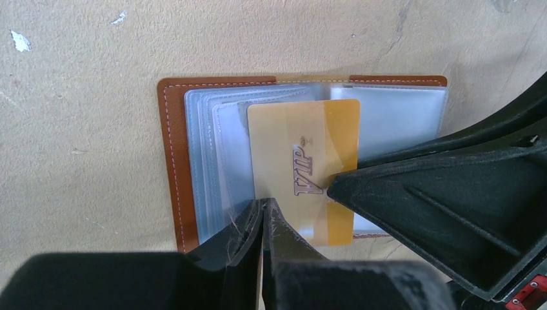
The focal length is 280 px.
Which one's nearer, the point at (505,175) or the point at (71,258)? the point at (71,258)
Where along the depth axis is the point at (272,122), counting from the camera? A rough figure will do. 135 mm
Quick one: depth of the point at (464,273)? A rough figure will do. 121 mm
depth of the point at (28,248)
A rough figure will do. 127 mm
